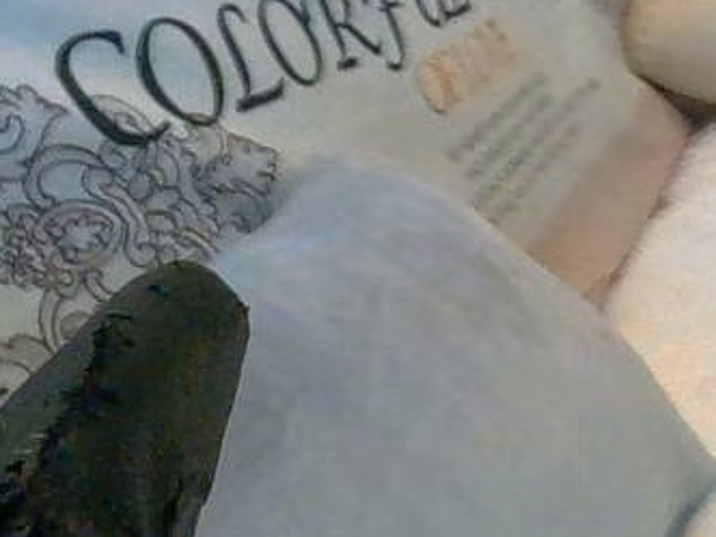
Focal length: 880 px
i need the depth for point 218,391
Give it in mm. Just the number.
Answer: 97
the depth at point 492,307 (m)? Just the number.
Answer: 0.340
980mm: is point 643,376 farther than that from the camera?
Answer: No.
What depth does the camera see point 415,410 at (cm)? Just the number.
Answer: 28.7
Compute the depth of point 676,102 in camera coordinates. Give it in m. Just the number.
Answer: 0.974
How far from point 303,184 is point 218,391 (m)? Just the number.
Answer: 0.345
